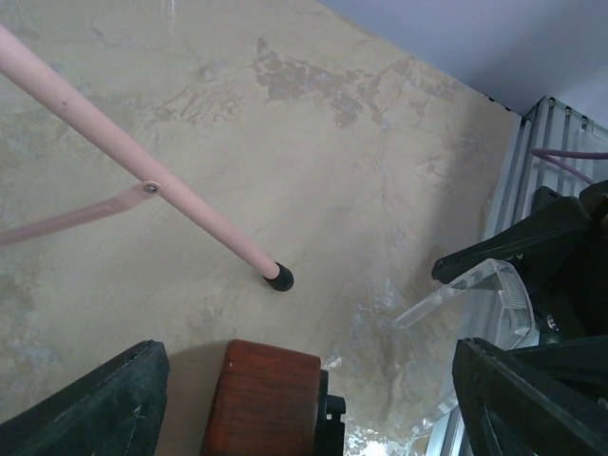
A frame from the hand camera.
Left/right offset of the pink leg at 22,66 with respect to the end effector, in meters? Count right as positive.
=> -0.102
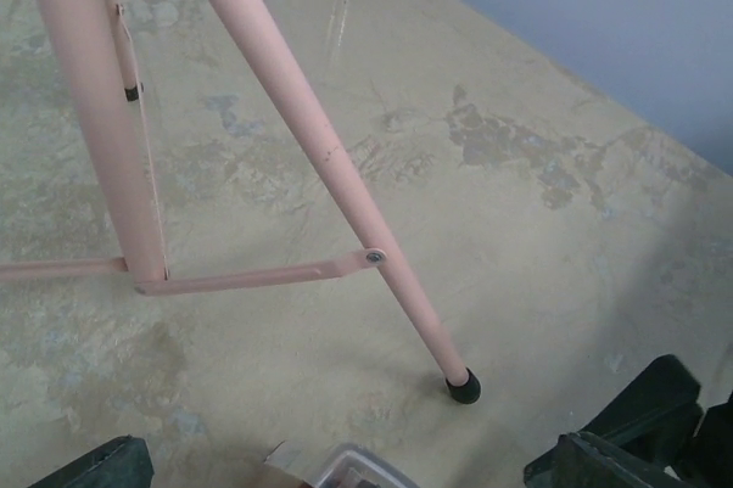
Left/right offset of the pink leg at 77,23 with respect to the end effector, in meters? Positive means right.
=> -0.083
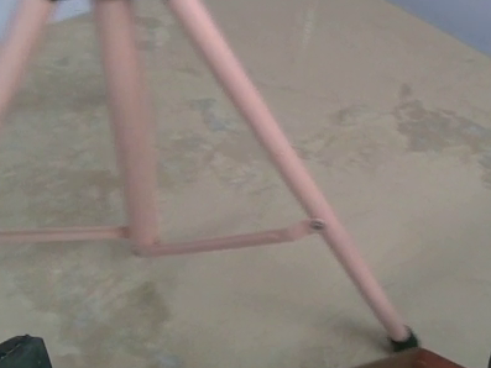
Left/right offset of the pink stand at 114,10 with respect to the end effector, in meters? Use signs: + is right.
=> -0.066
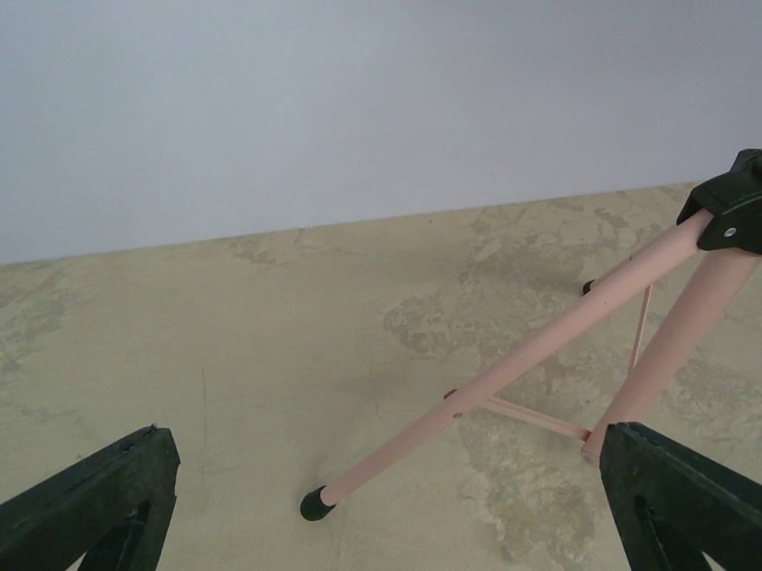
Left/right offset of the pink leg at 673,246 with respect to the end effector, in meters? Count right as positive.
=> 0.116
